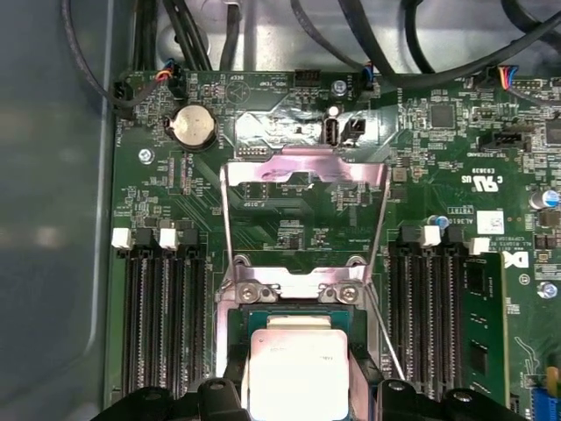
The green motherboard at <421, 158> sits 172mm from the camera.
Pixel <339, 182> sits 170mm from the camera.
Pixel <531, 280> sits 168mm from the camera.
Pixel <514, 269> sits 168mm from the camera.
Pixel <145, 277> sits 163mm from the camera.
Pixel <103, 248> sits 163mm from the camera.
